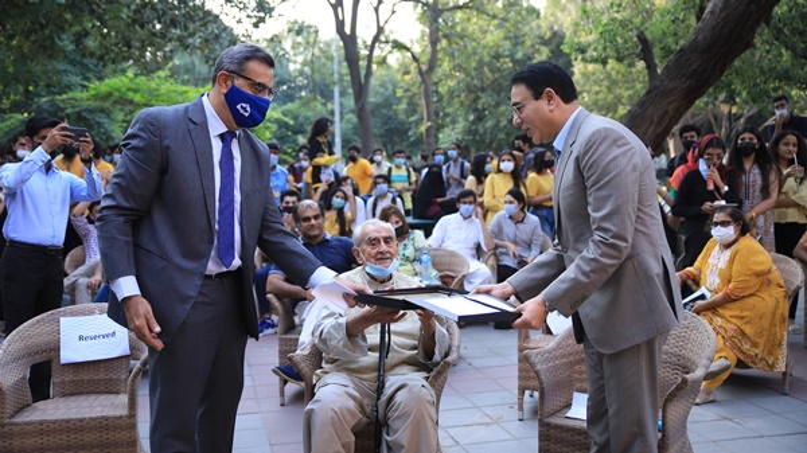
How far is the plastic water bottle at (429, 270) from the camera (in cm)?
716.2
